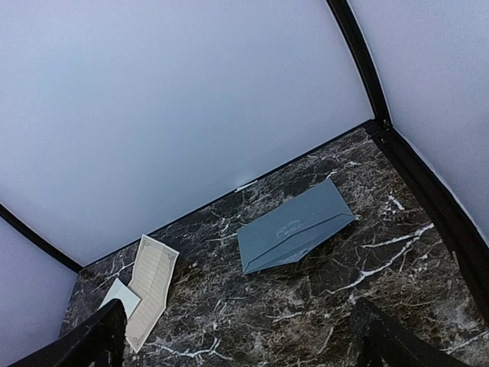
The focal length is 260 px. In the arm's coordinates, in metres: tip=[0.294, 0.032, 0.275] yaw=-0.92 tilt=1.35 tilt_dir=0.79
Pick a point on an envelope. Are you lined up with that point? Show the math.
Envelope: at (283, 236)
Spot straight below the gripper: below the picture
Error right in the picture: about -0.077 m
Error up in the picture: about 0.252 m
Picture right, in the arm's axes = (cos(yaw), sin(yaw)) = (cos(-0.92), sin(-0.92)) = (0.606, -0.796)
Picture up, in the arm's axes = (-sin(yaw), cos(yaw)) = (0.796, 0.606)
Move = error right * picture right + error up * picture up = -0.077 * (0.606, -0.796) + 0.252 * (0.796, 0.606) = (0.154, 0.214) m
Target = tip + move = (0.294, 0.032) + (0.154, 0.214) = (0.448, 0.246) m
Distance to move = sqrt(0.154^2 + 0.214^2) = 0.264 m
Lined up (within 0.02 m)? 0.264 >= 0.02, so no
